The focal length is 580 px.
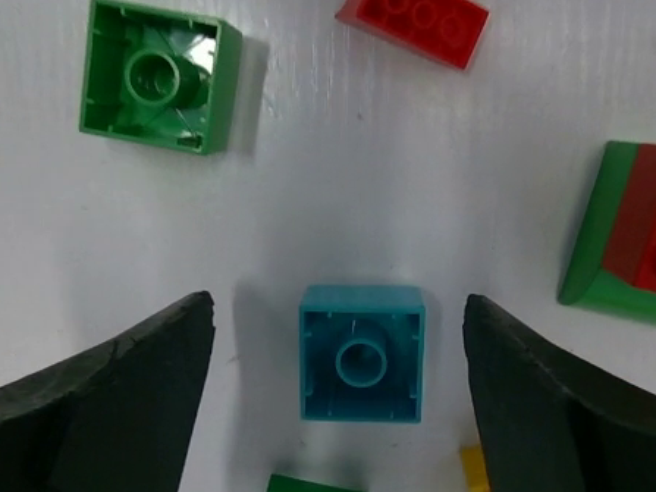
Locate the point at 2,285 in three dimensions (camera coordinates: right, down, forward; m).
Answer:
(-0.097, 0.012, 0.175)

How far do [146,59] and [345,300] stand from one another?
77mm

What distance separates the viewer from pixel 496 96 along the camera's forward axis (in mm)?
152

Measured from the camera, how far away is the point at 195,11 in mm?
153

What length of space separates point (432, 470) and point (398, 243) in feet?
0.238

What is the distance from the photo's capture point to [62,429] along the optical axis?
3.04 inches

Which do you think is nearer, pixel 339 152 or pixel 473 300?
pixel 473 300

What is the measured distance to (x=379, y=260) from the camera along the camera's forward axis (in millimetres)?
164

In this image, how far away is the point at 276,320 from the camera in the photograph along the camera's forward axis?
0.559 feet

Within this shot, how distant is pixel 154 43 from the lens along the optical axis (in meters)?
0.144

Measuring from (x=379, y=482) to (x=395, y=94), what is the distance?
11.7 cm

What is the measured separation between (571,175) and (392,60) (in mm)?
58

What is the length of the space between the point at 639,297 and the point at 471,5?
85 millimetres

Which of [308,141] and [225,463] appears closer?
[308,141]

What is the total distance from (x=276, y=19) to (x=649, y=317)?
0.420ft

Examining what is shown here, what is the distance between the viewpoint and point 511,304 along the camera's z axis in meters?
0.164

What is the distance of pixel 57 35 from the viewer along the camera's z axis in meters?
0.158

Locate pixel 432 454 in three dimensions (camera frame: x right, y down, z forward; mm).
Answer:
(32, 64, 176)

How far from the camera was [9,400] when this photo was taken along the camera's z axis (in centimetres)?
8.3

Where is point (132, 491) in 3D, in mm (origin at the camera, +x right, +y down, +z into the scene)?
(-33, 42, 101)

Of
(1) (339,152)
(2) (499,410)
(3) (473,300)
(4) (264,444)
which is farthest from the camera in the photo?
(4) (264,444)

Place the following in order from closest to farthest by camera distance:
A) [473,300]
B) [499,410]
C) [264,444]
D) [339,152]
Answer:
[499,410] → [473,300] → [339,152] → [264,444]
